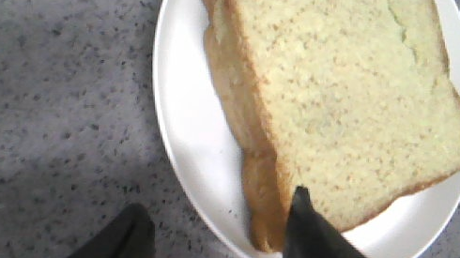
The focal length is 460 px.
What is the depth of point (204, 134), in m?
0.203
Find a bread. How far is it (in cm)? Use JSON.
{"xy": [345, 108], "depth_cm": 19.0}
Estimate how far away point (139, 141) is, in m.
0.194
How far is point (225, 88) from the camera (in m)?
0.194
